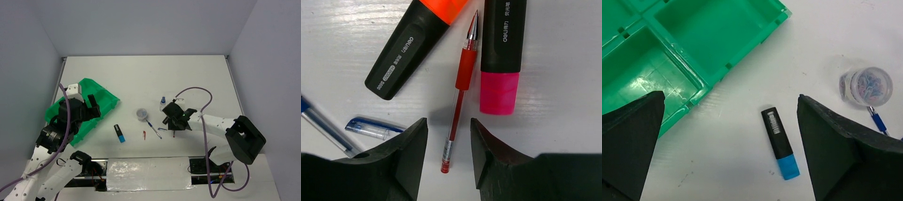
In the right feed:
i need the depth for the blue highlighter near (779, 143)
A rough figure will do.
0.36 m
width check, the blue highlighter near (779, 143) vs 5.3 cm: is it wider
No
